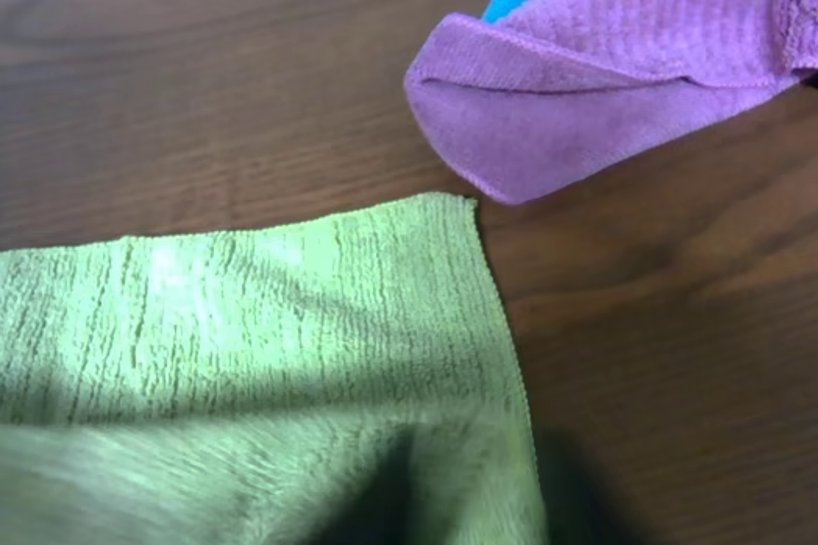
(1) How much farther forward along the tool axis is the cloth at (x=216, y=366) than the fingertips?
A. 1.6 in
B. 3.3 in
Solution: B
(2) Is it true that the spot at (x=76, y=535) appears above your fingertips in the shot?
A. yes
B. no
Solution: B
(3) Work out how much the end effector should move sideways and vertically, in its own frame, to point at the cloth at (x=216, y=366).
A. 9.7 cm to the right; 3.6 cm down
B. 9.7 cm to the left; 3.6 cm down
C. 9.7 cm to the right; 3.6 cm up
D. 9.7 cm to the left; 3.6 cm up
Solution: B
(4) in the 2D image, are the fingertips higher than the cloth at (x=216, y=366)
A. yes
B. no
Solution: B
